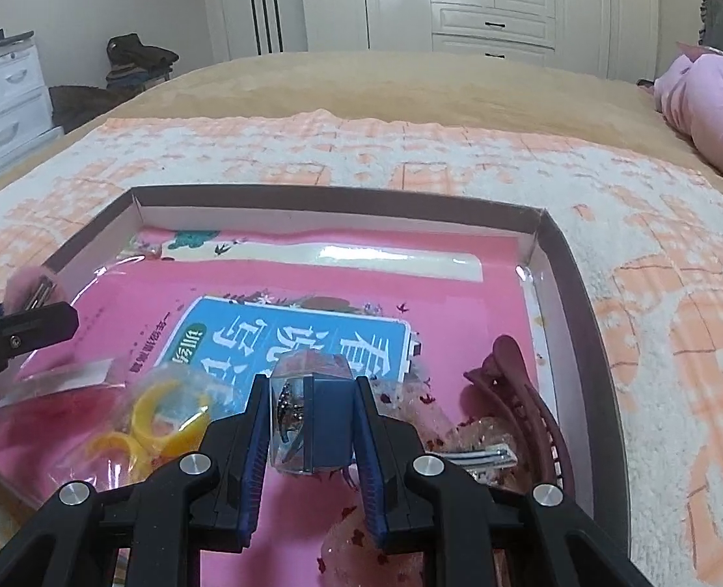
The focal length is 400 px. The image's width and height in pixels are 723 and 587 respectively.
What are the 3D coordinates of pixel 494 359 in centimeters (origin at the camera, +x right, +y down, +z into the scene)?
(5.3, 2.6, 15.3)

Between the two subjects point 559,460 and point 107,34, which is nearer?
point 559,460

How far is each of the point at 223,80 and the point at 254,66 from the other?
0.896 ft

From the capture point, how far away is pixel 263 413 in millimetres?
100

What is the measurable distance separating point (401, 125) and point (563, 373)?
14.66 inches

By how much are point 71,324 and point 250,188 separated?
0.149m

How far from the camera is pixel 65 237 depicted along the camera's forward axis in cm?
28.0

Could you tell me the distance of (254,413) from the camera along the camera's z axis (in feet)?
0.316

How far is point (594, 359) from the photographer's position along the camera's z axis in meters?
0.145

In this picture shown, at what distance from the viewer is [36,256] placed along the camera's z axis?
25.7 centimetres

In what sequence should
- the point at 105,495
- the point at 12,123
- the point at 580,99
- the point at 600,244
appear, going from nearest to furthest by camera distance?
the point at 105,495
the point at 600,244
the point at 580,99
the point at 12,123

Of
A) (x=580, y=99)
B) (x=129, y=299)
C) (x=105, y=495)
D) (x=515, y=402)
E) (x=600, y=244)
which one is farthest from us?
(x=580, y=99)

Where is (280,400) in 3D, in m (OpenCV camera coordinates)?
(-0.023, 0.031, 0.110)

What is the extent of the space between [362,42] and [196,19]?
1.430 m

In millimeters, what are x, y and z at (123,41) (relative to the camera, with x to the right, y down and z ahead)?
(-1313, -1466, 1652)

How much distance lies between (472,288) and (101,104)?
66.75 inches

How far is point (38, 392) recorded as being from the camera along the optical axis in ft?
0.450

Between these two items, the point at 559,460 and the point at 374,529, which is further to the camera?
the point at 559,460

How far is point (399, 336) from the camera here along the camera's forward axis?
0.196 meters

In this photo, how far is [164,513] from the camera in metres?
0.058

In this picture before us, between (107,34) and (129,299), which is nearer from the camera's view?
(129,299)

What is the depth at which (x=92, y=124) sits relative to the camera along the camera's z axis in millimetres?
688

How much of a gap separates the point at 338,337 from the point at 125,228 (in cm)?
19.3
